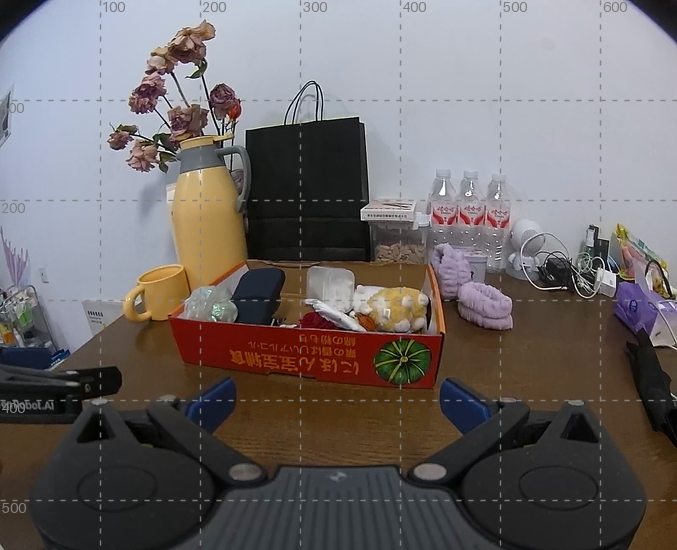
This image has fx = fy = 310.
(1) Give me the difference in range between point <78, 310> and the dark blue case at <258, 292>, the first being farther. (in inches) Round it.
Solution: 26
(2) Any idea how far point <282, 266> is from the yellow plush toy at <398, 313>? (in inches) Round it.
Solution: 10
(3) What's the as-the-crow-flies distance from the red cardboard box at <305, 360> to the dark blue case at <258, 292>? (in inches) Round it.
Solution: 5
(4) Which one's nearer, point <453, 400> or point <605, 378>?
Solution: point <453, 400>
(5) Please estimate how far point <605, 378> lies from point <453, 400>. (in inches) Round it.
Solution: 14
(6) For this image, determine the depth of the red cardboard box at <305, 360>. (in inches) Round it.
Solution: 13
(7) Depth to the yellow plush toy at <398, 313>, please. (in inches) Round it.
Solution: 15
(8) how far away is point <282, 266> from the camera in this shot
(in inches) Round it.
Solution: 21
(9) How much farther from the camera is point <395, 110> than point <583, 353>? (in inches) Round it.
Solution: 9
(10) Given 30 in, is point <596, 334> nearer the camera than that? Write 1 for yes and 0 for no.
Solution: 1
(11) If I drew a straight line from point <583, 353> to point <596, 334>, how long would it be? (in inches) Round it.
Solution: 3
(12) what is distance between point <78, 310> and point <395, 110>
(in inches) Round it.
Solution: 59
